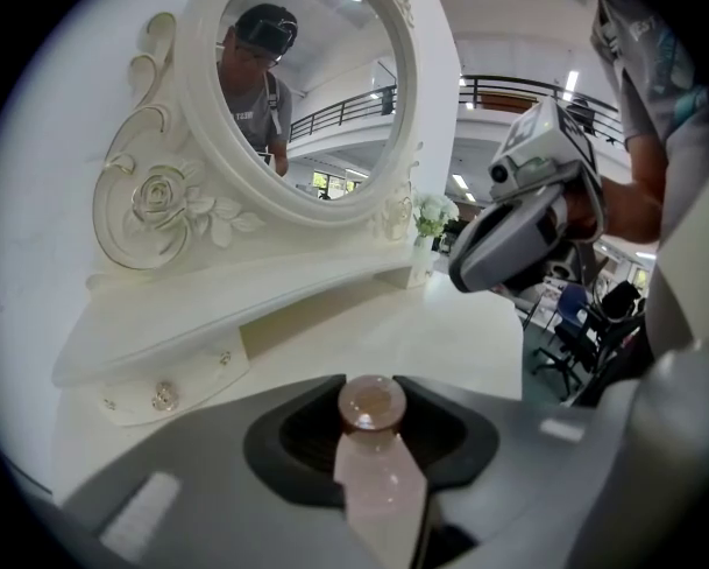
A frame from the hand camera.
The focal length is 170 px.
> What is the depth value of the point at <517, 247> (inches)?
The depth is 3.2 in.
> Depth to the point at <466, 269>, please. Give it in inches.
Estimated at 3.8 in.
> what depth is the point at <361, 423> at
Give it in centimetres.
Estimated at 6.7 cm.
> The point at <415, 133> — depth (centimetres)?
It's about 38.8 cm away.
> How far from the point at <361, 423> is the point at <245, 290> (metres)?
Just about 0.173 m.
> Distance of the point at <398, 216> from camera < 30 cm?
no
